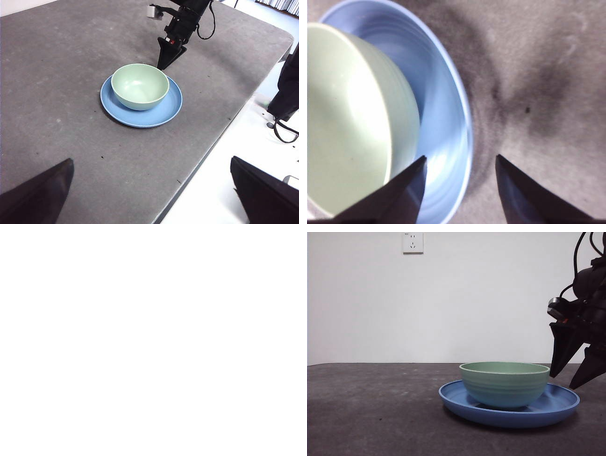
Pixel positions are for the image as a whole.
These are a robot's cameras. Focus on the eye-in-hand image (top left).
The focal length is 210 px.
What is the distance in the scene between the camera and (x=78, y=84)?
1.813 feet

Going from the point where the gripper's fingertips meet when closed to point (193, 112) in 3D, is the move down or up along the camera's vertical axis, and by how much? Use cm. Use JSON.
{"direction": "up", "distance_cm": 3.1}

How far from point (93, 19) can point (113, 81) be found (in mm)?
402

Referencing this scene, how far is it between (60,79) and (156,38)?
36.0 centimetres

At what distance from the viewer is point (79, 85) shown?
55.2 cm

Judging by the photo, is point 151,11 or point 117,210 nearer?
point 117,210

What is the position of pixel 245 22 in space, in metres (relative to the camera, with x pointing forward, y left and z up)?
(0.905, -0.392, 0.381)

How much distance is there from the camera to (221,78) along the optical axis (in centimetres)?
64.2

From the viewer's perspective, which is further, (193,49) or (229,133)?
(193,49)

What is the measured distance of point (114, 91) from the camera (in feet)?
1.584

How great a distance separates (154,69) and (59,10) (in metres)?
0.504

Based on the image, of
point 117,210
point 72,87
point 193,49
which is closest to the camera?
point 117,210

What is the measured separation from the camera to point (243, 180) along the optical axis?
0.106 metres

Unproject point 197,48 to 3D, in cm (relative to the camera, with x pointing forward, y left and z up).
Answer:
(73.5, -15.3, 22.3)

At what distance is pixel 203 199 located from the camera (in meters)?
0.401

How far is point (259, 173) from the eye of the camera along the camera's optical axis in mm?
98

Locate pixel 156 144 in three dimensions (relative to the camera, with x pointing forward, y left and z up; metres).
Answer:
(0.462, -0.007, -0.071)

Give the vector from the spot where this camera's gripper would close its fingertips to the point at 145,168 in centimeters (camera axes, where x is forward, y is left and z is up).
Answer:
(30.1, 1.6, -8.3)

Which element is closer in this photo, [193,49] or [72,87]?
[72,87]

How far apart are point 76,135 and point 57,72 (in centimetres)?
22.0

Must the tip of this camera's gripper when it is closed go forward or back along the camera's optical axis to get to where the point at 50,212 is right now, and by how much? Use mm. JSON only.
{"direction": "back", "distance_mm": 23}

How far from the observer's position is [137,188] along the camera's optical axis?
0.397 m

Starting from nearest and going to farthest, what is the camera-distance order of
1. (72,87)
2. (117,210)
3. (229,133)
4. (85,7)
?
1. (117,210)
2. (229,133)
3. (72,87)
4. (85,7)

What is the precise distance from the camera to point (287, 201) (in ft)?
0.250

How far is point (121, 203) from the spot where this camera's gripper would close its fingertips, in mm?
291

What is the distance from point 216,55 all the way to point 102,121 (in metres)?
0.458

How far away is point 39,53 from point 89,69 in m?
0.158
